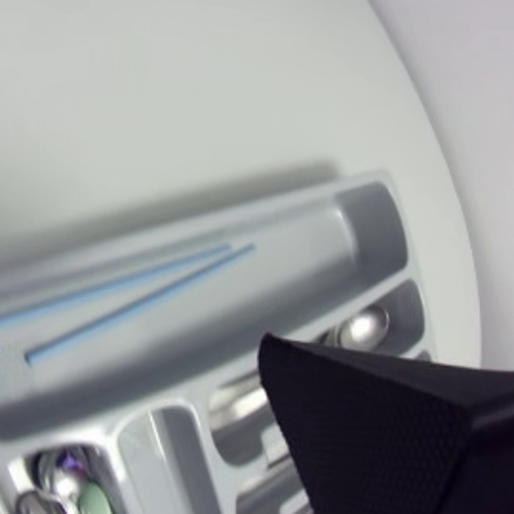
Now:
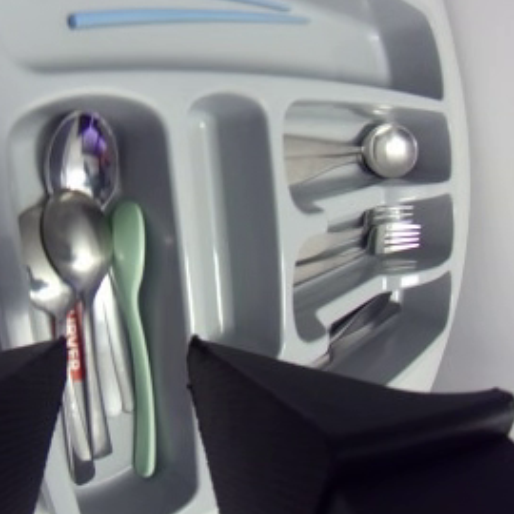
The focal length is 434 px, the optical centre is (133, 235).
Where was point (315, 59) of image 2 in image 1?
[267, 280]
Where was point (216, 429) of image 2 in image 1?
on the gripper
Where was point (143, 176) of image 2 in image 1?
[101, 473]
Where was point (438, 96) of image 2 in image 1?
[403, 264]
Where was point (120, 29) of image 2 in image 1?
[72, 348]
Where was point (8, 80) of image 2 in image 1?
out of view
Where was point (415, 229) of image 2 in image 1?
hidden
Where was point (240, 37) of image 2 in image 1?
[184, 303]
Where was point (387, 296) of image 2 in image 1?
hidden
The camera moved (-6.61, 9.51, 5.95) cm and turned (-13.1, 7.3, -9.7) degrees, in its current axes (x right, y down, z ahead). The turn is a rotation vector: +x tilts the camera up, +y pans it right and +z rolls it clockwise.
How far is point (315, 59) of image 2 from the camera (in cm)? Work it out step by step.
In image 1: (267, 280)
Lens distortion: too large to triangulate
Estimated depth ≈ 26.2 cm
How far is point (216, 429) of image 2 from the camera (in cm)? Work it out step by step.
In image 1: it moves with the camera, so can't triangulate
Estimated depth ≈ 8.6 cm
